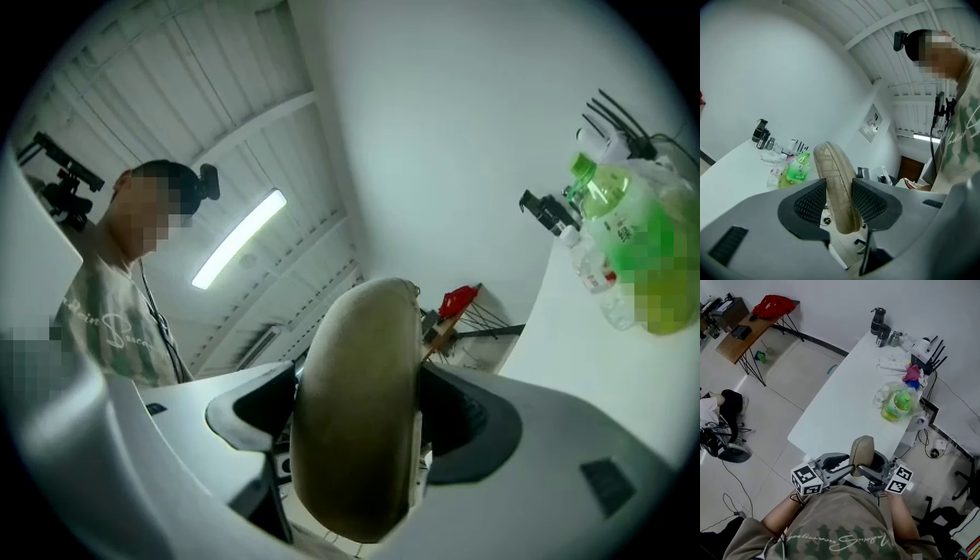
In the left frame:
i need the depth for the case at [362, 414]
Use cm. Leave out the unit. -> 7.3
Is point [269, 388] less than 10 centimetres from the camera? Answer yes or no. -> Yes.
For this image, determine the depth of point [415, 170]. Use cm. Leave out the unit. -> 104.3
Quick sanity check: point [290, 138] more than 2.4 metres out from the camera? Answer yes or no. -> No.
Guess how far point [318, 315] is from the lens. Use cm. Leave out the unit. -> 475.6
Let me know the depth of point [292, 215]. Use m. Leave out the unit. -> 1.996
